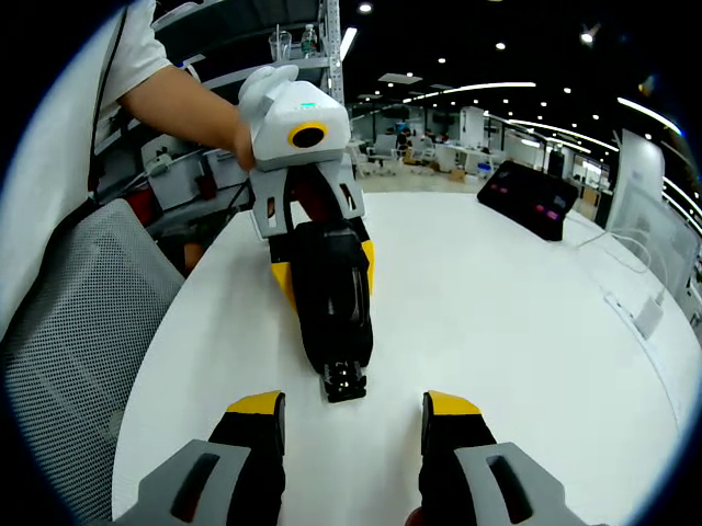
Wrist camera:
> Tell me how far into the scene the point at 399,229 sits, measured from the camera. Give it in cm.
36.4 cm
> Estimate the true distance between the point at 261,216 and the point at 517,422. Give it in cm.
25.9 cm
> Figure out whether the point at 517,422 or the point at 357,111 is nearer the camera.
The point at 517,422
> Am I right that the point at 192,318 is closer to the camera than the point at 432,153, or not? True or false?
True
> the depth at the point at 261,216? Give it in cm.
18.3 cm
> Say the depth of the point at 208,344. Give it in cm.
18.3 cm
